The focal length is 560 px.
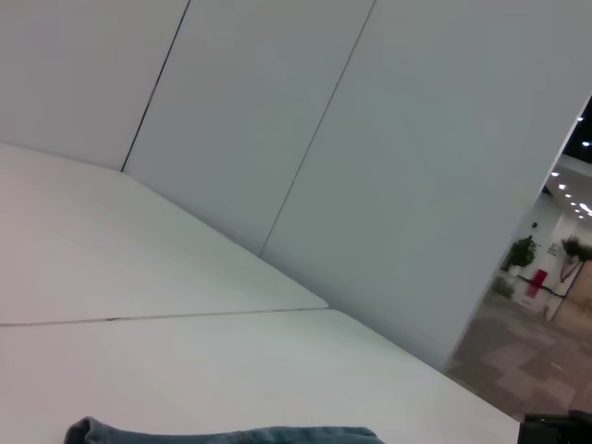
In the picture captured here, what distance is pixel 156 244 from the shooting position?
83.7 cm

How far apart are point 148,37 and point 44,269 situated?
2.262 feet

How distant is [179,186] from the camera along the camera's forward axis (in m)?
1.167

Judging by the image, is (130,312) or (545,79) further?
(545,79)

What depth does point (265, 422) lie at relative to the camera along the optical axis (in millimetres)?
477

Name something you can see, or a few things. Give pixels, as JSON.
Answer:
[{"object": "shorts", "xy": [233, 439]}]

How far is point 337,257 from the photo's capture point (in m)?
0.985

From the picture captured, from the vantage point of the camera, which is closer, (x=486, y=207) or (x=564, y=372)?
(x=486, y=207)

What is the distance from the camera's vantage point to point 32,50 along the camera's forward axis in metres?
0.966

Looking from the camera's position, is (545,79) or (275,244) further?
(275,244)

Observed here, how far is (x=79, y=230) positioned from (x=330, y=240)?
43.0 centimetres

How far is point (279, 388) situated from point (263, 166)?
0.593 m

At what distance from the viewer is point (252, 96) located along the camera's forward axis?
1.095 meters

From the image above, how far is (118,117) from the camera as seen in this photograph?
116.2 cm

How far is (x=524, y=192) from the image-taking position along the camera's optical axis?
2.800ft

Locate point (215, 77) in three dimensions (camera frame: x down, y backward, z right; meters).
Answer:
(-0.298, -1.137, -0.150)

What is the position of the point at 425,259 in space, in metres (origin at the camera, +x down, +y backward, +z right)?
(0.055, -0.912, 0.218)

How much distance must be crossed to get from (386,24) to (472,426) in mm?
653
